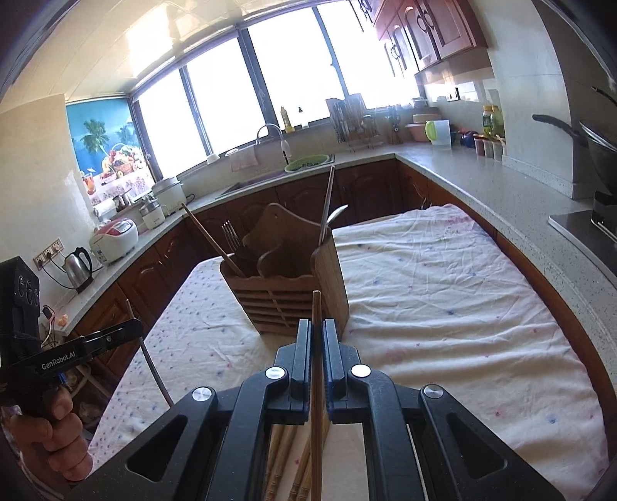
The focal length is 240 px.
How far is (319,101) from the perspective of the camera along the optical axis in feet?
5.28

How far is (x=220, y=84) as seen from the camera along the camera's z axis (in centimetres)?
155.6

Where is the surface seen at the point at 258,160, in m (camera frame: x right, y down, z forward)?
(-0.441, -0.829, 1.736)

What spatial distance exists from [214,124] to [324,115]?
1004 mm

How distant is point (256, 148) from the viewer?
66.60 inches

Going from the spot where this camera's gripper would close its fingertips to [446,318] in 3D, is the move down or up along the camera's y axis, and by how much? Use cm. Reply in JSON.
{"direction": "down", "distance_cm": 3.8}

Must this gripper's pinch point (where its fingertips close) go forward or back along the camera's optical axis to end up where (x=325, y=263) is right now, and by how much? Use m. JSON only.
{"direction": "forward", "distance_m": 0.148}

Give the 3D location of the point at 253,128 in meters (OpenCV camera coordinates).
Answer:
(-0.520, -1.194, 1.787)

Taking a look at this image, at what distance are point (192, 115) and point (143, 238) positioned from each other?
1293 millimetres

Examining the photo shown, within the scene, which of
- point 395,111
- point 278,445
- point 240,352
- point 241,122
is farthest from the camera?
point 241,122

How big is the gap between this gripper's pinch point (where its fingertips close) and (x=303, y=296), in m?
0.16

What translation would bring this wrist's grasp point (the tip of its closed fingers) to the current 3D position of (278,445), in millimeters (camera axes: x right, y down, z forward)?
(-39, 164, 77)

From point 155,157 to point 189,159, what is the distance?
0.46m

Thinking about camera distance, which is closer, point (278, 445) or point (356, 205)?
point (278, 445)

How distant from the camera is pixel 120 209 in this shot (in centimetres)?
140.4

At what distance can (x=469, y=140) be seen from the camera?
3.068 feet

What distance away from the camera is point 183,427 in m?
0.05

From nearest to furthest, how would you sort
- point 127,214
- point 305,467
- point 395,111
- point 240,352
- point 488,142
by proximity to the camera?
point 305,467, point 240,352, point 488,142, point 395,111, point 127,214

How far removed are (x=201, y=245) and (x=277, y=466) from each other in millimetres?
1622

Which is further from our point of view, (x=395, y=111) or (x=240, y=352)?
(x=395, y=111)

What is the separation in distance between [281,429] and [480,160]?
1.05 meters

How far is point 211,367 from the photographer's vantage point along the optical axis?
33.0 cm

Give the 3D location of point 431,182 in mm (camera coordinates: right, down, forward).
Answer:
(421, -293, 740)

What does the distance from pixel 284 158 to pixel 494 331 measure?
1.80 meters

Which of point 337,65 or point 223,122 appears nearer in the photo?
point 337,65

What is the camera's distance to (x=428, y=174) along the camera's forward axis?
721mm

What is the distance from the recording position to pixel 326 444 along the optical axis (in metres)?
0.20
